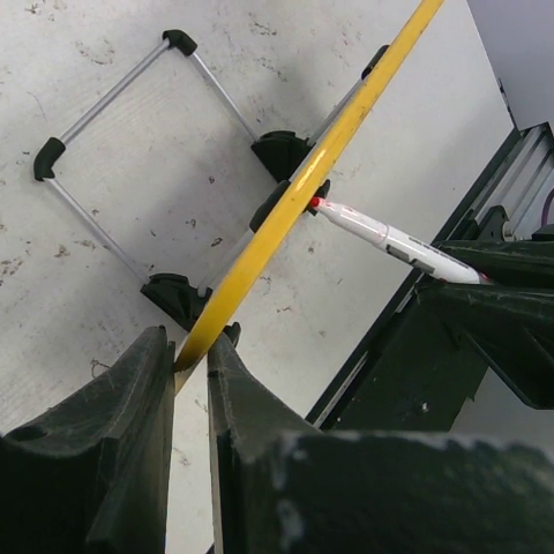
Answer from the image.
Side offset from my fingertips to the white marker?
75 mm to the right
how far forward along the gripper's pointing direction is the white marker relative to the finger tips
about 50 mm
